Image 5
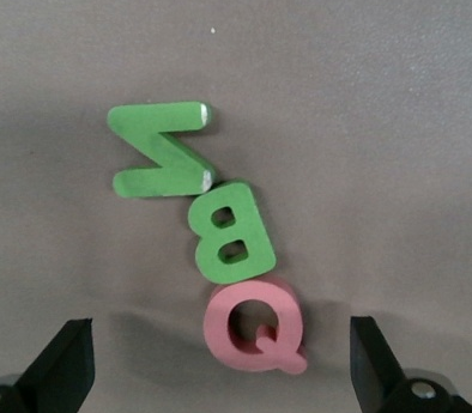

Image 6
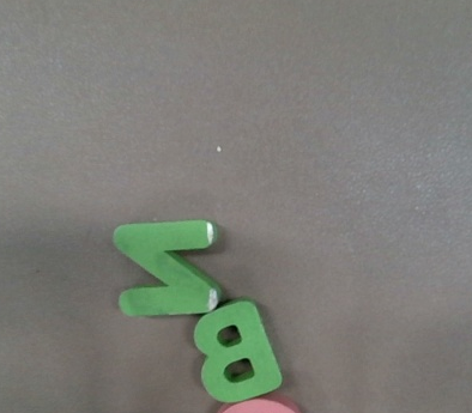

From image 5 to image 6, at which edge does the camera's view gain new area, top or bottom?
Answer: Top.
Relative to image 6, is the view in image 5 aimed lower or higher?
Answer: Lower.
